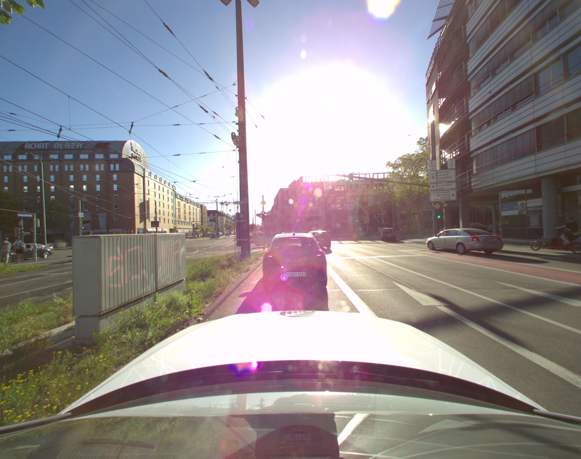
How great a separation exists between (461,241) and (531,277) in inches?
262

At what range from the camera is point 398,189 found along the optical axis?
142 ft

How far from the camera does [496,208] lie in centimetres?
2503

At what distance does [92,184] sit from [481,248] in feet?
266

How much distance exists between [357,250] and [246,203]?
9098 millimetres

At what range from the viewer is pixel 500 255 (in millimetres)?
11245

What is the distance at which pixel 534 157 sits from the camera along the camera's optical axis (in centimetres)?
1331

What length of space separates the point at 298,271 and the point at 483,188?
65.3 feet

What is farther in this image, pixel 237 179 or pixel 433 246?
pixel 433 246

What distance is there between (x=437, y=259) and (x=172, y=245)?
11151 millimetres

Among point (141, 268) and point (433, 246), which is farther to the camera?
point (433, 246)

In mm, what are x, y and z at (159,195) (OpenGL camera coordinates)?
(-46935, 11191, -75666)

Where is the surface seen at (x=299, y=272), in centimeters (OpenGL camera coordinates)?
(13, -112, -551)

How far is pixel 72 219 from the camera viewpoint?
5434 cm

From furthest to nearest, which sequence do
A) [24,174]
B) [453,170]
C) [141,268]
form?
[24,174] > [453,170] > [141,268]

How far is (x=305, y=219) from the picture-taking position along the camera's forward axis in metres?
76.6

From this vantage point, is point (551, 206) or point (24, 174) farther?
point (24, 174)

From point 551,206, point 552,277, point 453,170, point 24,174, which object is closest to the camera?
point 552,277

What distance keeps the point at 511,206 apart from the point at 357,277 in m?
19.1

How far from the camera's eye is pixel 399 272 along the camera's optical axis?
7.60 m

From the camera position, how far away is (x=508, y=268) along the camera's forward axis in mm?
7940

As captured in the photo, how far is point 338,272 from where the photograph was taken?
7.65 meters

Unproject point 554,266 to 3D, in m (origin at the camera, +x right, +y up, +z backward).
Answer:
(9.73, -1.40, -8.14)
